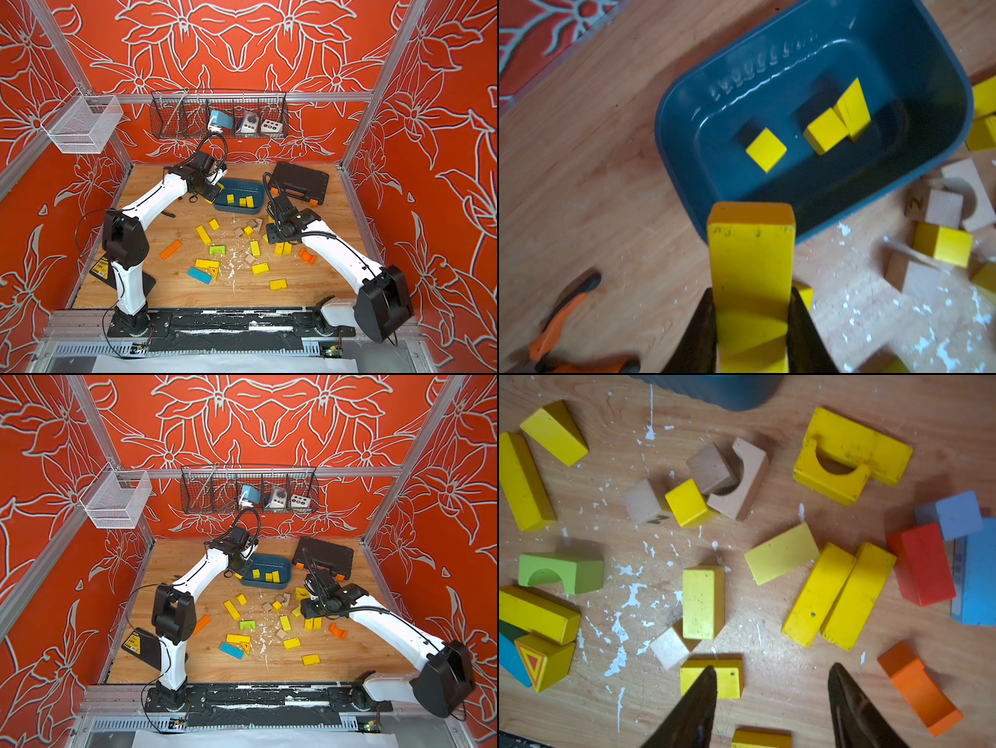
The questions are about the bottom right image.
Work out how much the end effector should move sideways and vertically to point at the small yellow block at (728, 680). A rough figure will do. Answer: left by 2 inches, down by 4 inches
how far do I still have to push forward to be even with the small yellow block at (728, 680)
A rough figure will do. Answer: 3 inches
